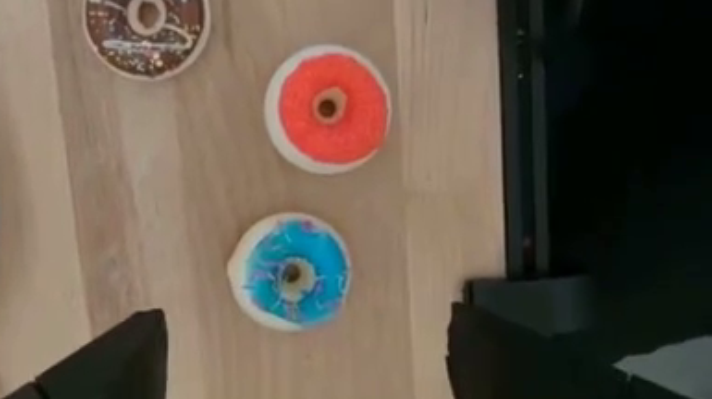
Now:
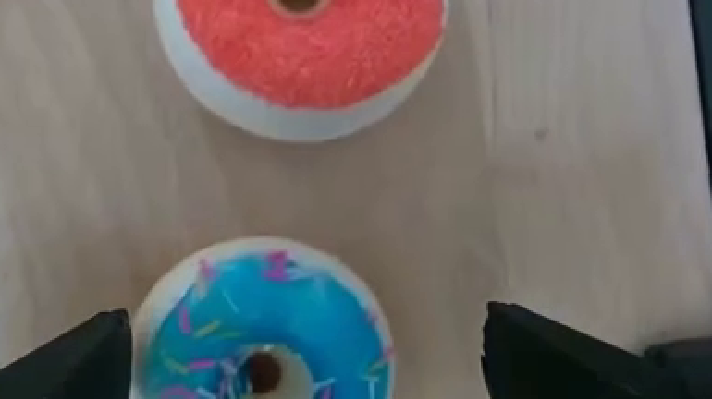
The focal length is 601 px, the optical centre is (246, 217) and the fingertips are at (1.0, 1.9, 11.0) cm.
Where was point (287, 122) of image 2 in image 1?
[319, 167]
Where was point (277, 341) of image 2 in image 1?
[303, 257]
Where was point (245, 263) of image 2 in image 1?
[294, 223]
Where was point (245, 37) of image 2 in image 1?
[306, 133]
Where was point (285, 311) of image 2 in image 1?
[308, 246]
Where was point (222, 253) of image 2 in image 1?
[283, 218]
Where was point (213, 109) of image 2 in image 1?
[287, 158]
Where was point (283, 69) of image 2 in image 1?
[320, 147]
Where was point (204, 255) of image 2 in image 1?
[276, 218]
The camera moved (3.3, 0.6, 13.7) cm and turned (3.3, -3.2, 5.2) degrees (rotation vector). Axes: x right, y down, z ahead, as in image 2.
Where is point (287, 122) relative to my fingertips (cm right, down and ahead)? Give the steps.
Same point in image 1: (319, 167)
Lens distortion: small
With the camera's turn undone = (319, 167) rotated by (-3.3, 3.2, -5.2) degrees = (350, 193)
Shift in y = 193 − 122 = 71 px
Pixels from centre = 193 − 217 = -24 px
Depth = (focal length × move down − pixels from centre × move ahead) / shift = (601 × 0.6 − (-24) × 13.7) / 71 = (360.6 − (-328.8)) / 71 = 689.4 / 71 = 9.7 cm
Right of the camera = (x − centre x) × depth / focal length = (287 − 246) × 9.7 / 601 = 0.7 cm
Down from the camera = (y − centre y) × depth / focal length = (122 − 217) × 9.7 / 601 = -1.5 cm
From the fingertips = (right, down, depth) − fingertips = (0.7, -1.5, 9.7) − (1.0, 1.9, 11.0) = (-0.3, -3.4, -1.3) cm
Is that point where the fingertips would close? no
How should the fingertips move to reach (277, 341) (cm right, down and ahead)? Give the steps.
Same point in image 1: (303, 257)
Lens distortion: small
With the camera's turn undone = (303, 257) rotated by (-3.3, 3.2, -5.2) degrees = (342, 285)
Shift in x = 342 − 277 = 65 px
Pixels from centre = 342 − 246 = 96 px
Depth = (focal length × move right − pixels from centre × move ahead) / shift = (601 × 3.3 − 96 × 13.7) / 65 = (1983.3 − 1315.2) / 65 = 668.1 / 65 = 10.3 cm
Right of the camera = (x − centre x) × depth / focal length = (277 − 246) × 10.3 / 601 = 0.5 cm
Down from the camera = (y − centre y) × depth / focal length = (341 − 217) × 10.3 / 601 = 2.1 cm
From the fingertips = (right, down, depth) − fingertips = (0.5, 2.1, 10.3) − (1.0, 1.9, 11.0) = (-0.5, 0.2, -0.7) cm
Is that point where the fingertips would close? yes
